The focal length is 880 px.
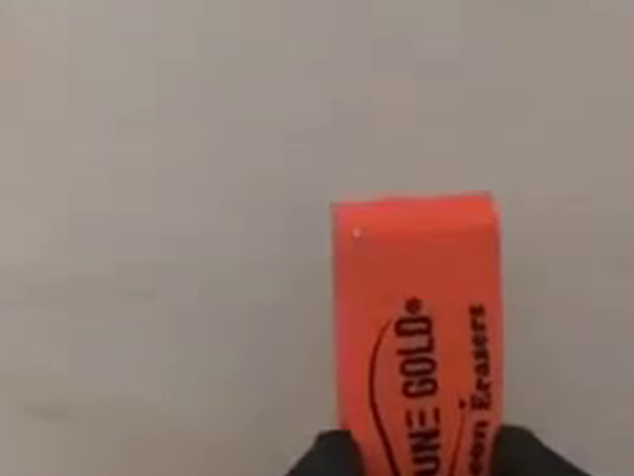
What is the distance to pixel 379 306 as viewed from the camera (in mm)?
104

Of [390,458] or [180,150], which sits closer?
[390,458]

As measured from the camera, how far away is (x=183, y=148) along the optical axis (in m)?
0.143

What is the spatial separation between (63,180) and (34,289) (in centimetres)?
1.8

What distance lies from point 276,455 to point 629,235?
65mm

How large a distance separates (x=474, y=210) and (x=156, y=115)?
0.203 feet

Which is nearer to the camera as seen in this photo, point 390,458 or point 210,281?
point 390,458

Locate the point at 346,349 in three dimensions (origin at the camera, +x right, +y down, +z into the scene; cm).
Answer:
(0.4, 1.3, 10.4)

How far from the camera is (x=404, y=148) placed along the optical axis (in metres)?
0.142

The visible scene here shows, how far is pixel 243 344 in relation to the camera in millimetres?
139

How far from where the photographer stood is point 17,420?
139 millimetres

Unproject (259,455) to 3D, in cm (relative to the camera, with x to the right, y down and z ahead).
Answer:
(-0.9, 3.4, 13.6)

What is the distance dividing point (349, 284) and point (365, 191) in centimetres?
3.9

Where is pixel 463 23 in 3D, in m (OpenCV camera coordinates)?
(0.024, -0.034, 0.144)

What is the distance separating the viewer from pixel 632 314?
0.446ft

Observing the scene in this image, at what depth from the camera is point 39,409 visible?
13.9cm

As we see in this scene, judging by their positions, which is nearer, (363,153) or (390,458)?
(390,458)

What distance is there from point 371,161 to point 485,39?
0.088ft

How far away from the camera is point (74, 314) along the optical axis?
0.141 meters

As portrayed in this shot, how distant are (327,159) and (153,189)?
1.11 inches

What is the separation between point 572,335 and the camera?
13.6 cm
